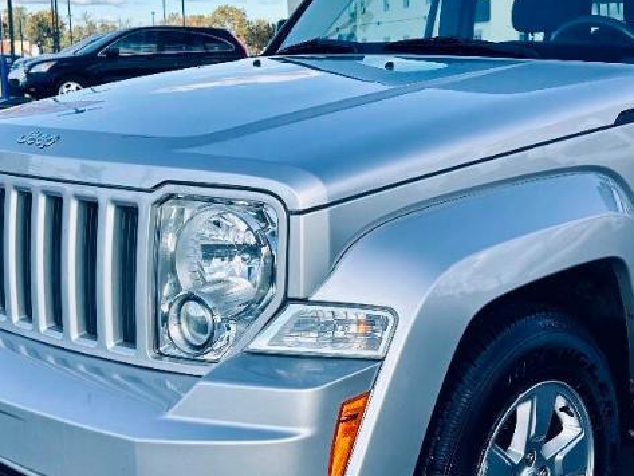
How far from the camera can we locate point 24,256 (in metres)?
2.57

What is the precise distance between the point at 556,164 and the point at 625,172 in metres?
0.29

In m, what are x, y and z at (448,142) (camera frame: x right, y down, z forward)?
(0.29, -0.21, 2.25)

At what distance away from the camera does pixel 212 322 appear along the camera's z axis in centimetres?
216

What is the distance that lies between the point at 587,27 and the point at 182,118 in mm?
1337

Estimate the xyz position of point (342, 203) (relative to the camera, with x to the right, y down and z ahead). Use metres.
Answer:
(0.05, -0.07, 2.07)

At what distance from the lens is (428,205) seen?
221 centimetres

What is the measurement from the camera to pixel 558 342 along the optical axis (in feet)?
7.86

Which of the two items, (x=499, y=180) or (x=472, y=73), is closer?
(x=499, y=180)

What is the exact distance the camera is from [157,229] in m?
2.21

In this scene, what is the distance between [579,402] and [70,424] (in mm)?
1217

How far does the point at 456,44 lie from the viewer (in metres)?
3.29

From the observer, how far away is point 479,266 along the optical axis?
2.16 m

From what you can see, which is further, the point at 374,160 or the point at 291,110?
the point at 291,110

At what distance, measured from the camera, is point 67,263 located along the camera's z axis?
238 centimetres

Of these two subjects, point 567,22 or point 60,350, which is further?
point 567,22

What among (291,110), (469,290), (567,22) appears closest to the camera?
(469,290)

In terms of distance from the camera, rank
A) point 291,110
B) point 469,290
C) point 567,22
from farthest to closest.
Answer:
point 567,22 > point 291,110 > point 469,290

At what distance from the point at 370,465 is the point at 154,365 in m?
0.50

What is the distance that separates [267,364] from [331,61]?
162 cm

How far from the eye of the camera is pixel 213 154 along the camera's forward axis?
220 centimetres

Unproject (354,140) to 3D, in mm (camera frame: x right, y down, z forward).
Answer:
(82, -210, 2222)

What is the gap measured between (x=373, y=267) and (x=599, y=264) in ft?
2.62
